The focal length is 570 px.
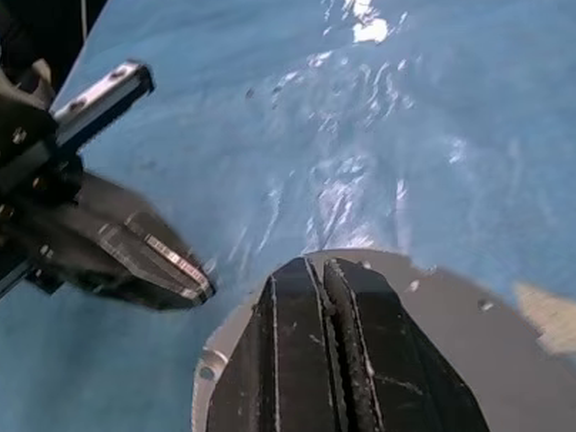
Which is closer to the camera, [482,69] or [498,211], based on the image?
[498,211]

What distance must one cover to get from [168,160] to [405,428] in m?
0.27

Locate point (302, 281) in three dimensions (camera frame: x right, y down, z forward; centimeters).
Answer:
(0.2, 1.0, 8.6)

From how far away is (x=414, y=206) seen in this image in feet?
0.76

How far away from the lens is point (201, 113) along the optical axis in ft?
1.09

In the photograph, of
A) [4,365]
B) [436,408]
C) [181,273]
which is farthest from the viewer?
[4,365]

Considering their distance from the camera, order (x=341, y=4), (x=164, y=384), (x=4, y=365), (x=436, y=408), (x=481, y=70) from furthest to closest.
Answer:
(x=341, y=4)
(x=481, y=70)
(x=4, y=365)
(x=164, y=384)
(x=436, y=408)

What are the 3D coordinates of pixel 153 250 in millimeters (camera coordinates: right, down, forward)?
(-36, 9, 151)

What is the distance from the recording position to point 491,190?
8.90 inches

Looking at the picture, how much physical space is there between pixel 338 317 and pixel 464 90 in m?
0.23

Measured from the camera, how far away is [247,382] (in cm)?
6.9

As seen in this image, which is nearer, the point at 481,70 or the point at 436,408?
the point at 436,408

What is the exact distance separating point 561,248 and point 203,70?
252mm

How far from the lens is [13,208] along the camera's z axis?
17.0cm

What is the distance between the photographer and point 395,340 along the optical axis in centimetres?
7.2

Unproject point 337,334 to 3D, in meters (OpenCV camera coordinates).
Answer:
(0.007, 0.016, 0.076)

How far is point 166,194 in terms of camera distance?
289 mm

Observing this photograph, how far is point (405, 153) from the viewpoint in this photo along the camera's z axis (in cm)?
25.8

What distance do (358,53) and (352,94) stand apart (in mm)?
41

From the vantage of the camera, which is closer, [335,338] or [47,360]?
[335,338]

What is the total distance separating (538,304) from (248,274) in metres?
0.11

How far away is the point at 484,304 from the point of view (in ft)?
0.39

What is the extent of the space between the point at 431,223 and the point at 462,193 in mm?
19
